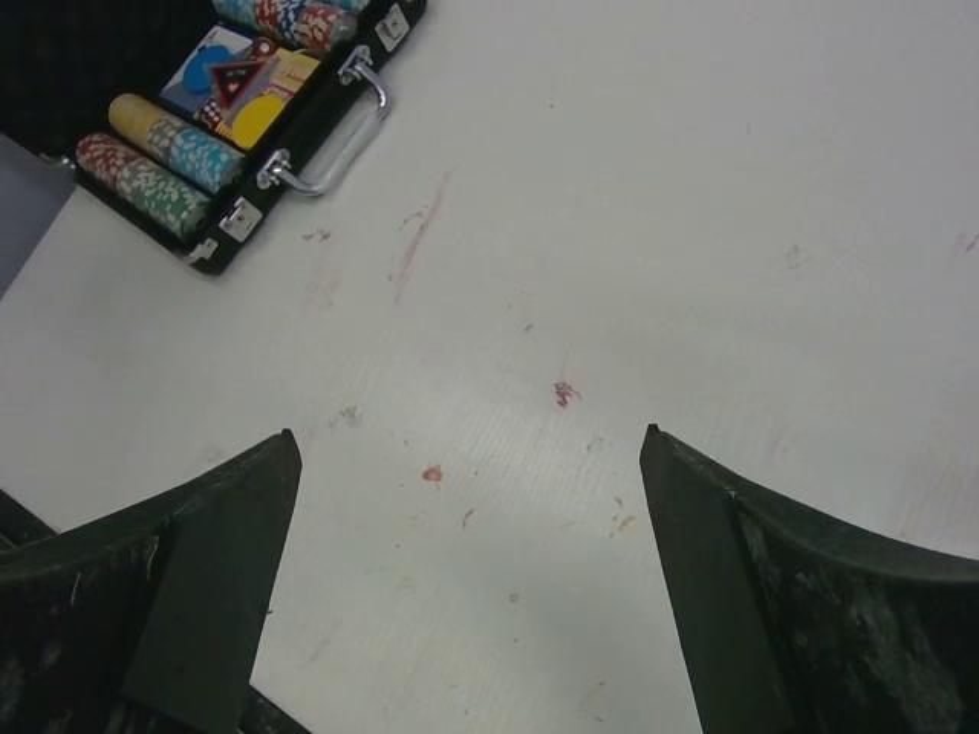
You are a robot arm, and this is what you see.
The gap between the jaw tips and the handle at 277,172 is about 38.1 cm.
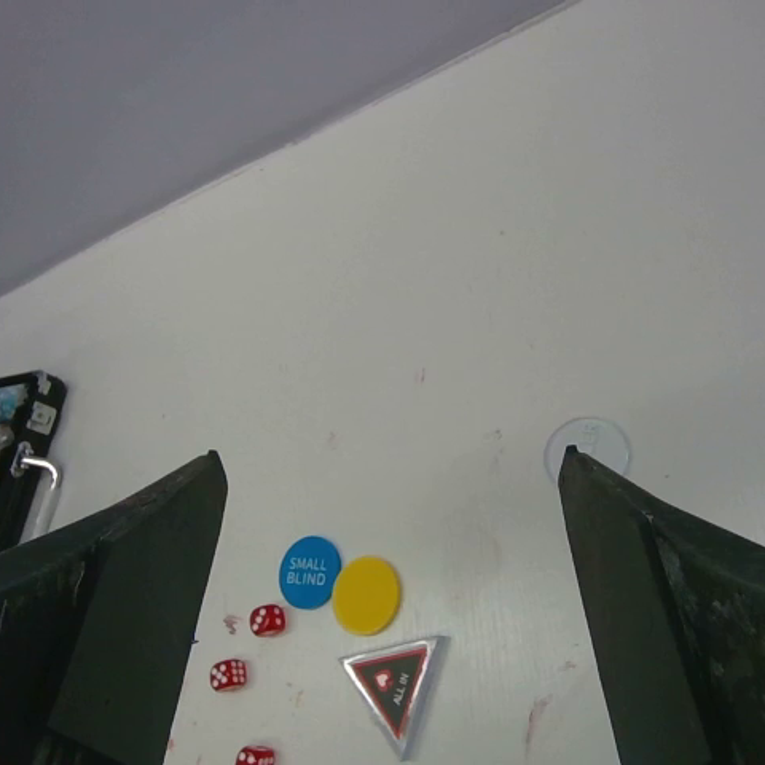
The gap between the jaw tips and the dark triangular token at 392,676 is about 27.4 cm.
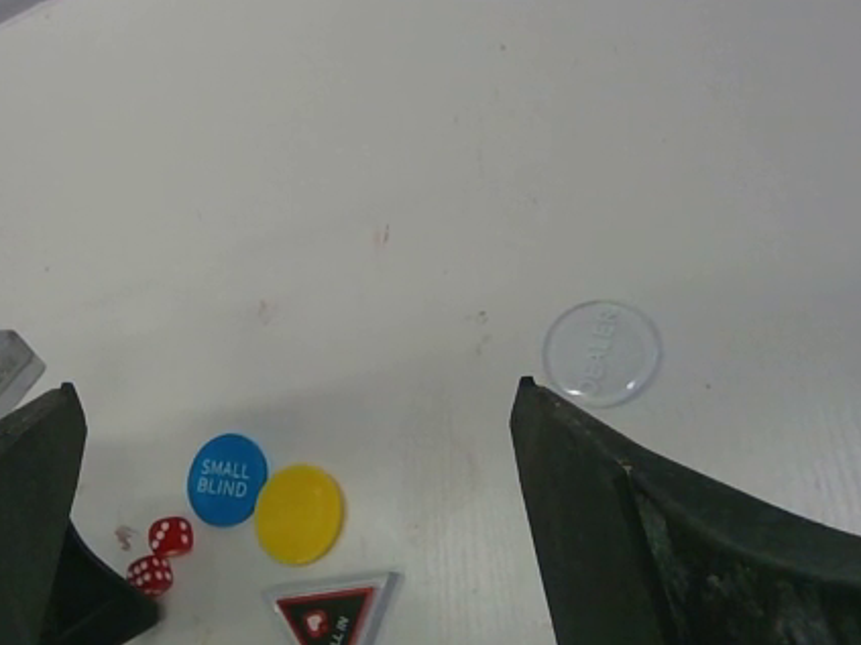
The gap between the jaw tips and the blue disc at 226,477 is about 30.0 cm.
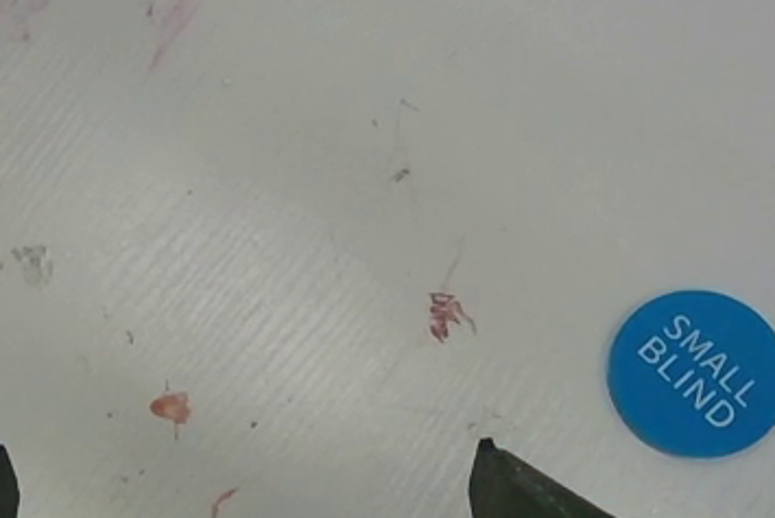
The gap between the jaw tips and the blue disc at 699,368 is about 16.7 cm.
